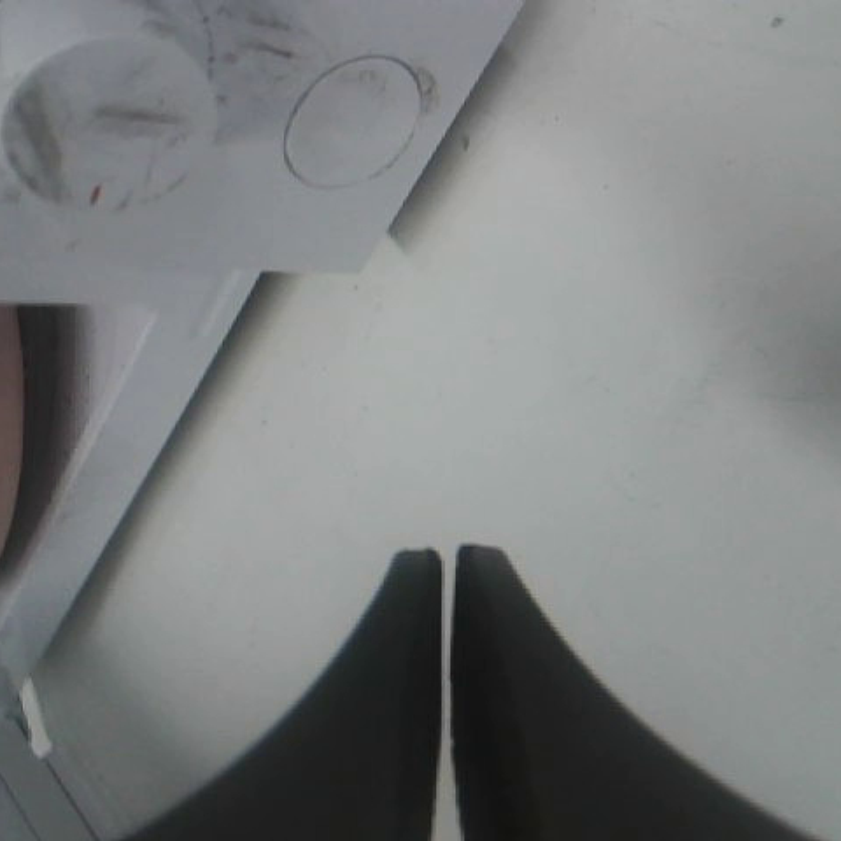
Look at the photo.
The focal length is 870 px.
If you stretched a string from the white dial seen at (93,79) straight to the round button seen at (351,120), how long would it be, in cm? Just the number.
6.9
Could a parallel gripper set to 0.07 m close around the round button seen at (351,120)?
Yes
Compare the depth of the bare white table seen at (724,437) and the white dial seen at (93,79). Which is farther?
bare white table
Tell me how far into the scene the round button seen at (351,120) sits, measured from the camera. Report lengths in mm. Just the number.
197
